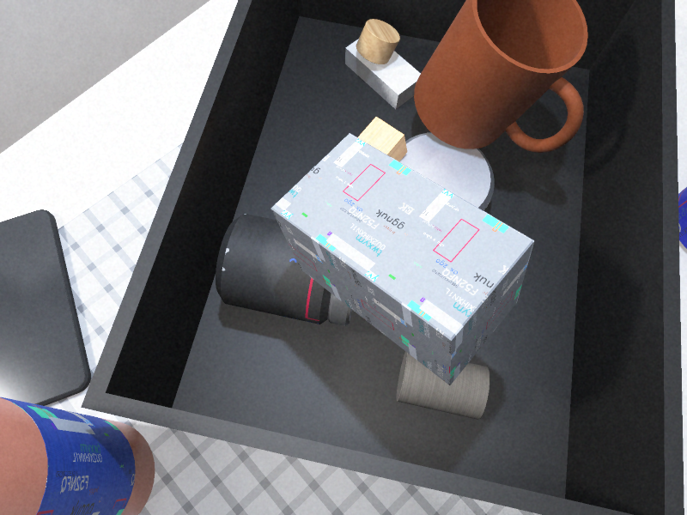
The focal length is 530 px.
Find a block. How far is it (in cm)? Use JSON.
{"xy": [385, 76], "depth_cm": 46.7}
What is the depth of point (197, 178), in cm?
33.6
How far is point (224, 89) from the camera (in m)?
0.35
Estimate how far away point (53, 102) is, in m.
0.71
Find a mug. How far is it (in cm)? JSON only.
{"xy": [496, 85], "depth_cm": 34.6}
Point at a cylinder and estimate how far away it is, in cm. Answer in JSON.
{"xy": [440, 394], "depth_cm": 35.5}
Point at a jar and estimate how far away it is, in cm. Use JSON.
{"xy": [270, 275], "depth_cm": 35.2}
